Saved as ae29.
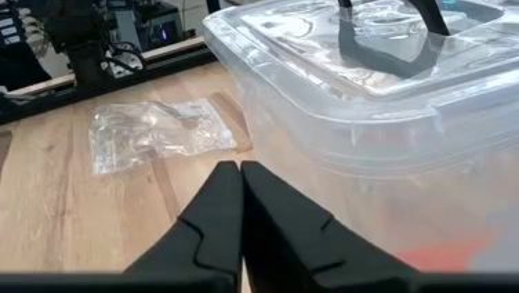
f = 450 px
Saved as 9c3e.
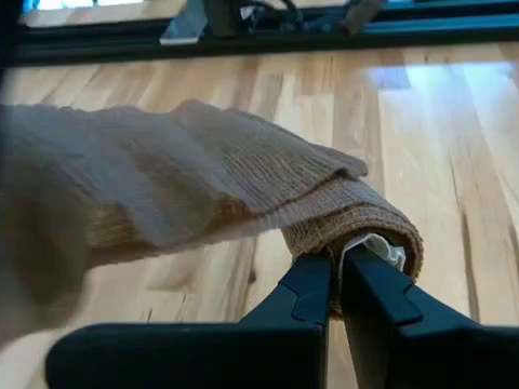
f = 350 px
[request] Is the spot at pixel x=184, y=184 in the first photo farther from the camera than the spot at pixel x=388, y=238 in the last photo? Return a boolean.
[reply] True
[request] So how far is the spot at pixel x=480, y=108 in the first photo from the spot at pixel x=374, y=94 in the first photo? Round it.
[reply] 4 cm.
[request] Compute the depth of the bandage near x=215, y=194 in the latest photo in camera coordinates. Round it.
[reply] 11 cm.
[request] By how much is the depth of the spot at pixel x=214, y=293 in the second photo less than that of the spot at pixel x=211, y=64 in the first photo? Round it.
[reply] 49 cm.
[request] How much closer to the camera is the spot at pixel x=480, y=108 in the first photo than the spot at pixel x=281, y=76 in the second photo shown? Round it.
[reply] 22 cm.
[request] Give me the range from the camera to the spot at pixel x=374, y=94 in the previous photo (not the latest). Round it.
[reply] 18 cm.
